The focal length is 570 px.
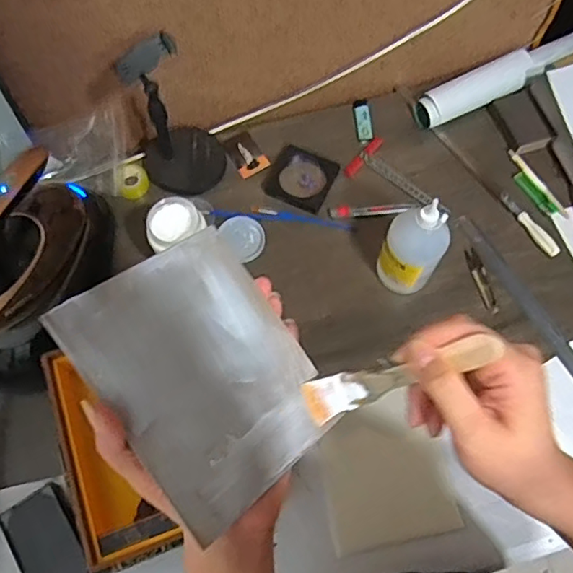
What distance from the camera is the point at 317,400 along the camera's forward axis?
39.3 cm

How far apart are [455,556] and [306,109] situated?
0.693 meters

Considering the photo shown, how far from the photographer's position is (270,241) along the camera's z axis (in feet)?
2.814

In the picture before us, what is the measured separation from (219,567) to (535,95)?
2.881 ft

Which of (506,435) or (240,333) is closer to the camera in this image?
(506,435)

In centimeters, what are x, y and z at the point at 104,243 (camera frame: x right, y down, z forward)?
(-26.5, -6.3, 82.9)

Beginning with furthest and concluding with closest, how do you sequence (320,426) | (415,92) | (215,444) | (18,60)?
(415,92)
(18,60)
(320,426)
(215,444)

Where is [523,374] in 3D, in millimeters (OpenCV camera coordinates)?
(133, 50, 319)

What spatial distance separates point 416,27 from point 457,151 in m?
0.199

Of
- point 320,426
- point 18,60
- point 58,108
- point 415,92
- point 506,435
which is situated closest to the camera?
point 506,435

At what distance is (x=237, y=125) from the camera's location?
0.931 m

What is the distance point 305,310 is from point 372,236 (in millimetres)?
152

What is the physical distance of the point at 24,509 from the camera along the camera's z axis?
0.714 m

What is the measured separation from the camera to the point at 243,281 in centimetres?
40.4

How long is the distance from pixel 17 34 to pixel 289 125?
1.343 feet

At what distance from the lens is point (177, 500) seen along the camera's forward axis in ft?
1.087

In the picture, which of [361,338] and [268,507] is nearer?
[268,507]

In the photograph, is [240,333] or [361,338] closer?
[240,333]

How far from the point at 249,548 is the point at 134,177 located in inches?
25.96

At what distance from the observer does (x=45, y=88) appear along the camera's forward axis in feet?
2.717

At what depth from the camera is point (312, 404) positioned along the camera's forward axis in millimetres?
392

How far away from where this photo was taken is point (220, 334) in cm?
37.9

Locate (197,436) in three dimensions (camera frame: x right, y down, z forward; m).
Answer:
(-0.055, 0.092, 0.349)
